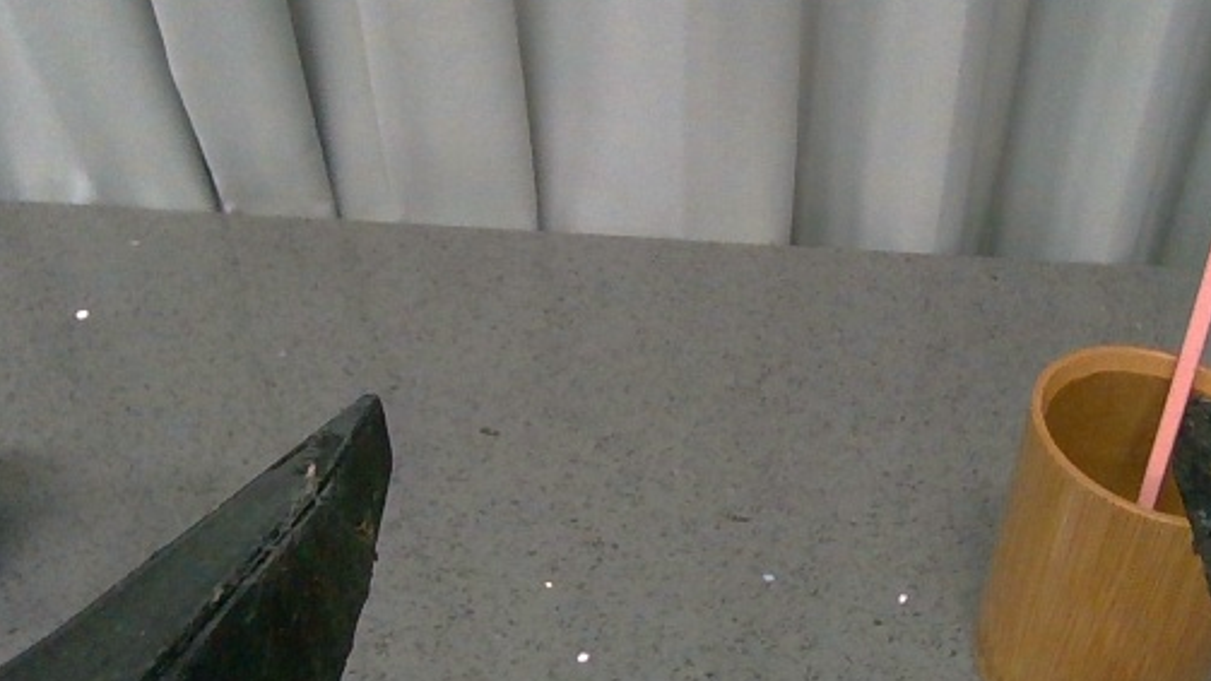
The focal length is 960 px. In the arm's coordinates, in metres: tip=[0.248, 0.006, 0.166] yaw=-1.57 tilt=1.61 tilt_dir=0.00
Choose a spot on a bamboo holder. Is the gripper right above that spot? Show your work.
Bamboo holder: pixel (1099, 622)
Going straight down, the gripper lands: below the picture
Error right in the picture ≈ 0.119 m
Error up in the picture ≈ 0.129 m
Picture right, in the arm's axes = (cos(yaw), sin(yaw)) = (cos(-1.57), sin(-1.57)) = (0.001, -1.000)
Picture up, in the arm's axes = (-sin(yaw), cos(yaw)) = (1.000, 0.001)
Move = error right × picture right + error up × picture up = 0.119 × (0.001, -1.000) + 0.129 × (1.000, 0.001) = (0.129, -0.119) m
New position = tip + move = (0.248, 0.006) + (0.129, -0.119) = (0.377, -0.113) m
Distance to move = √(0.129² + (-0.119)²) = 0.176 m
Lined up (within 0.02 m)? 0.176 ≥ 0.02, so no
